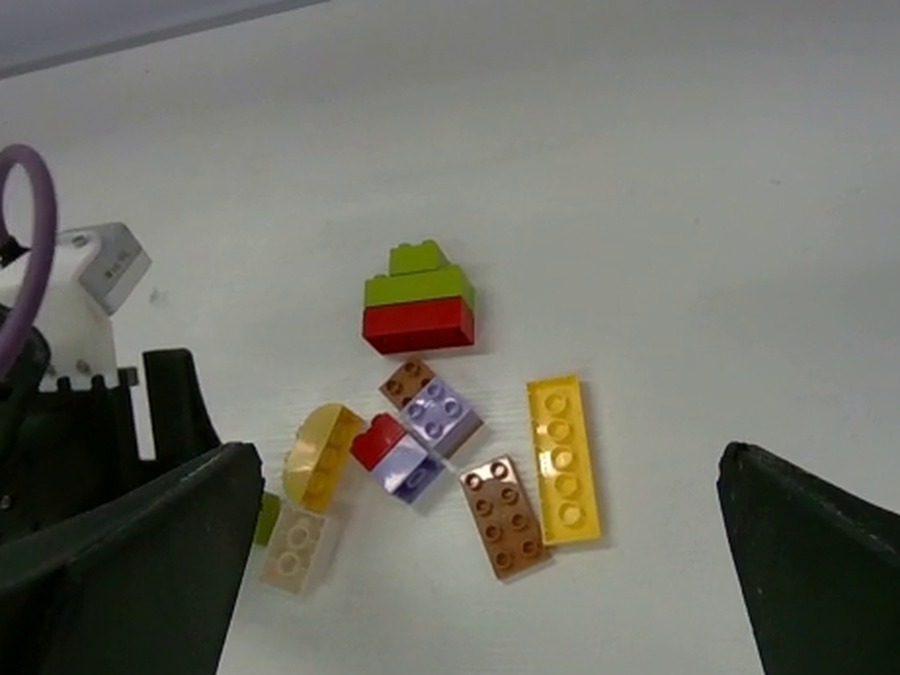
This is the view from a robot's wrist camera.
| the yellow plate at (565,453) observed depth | 17.2 inches. |
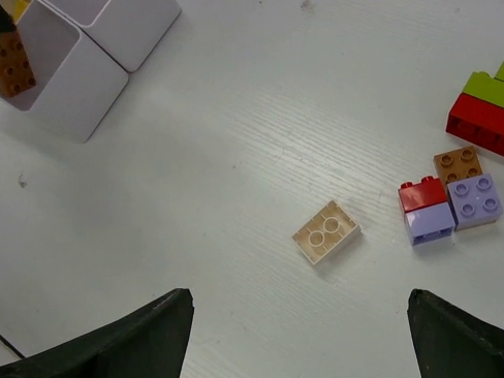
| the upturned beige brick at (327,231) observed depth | 12.6 inches. |
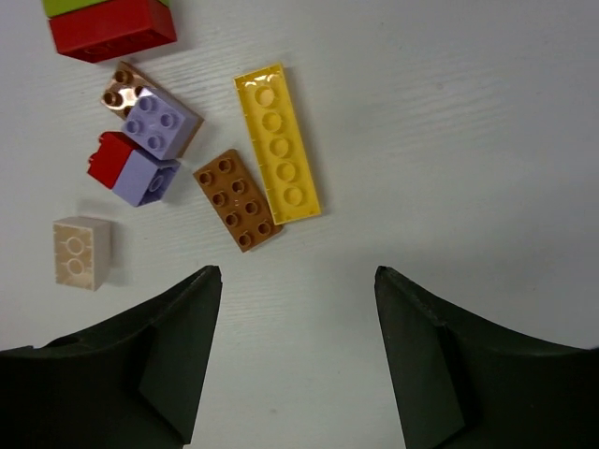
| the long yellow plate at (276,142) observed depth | 9.1 inches. |
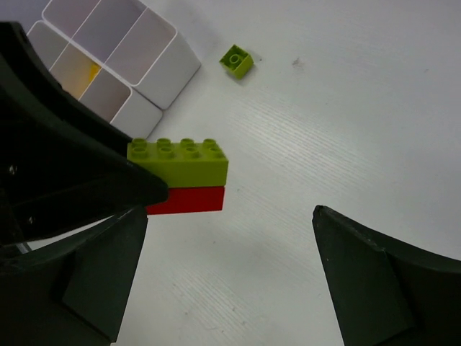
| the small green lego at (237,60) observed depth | 14.5 inches. |
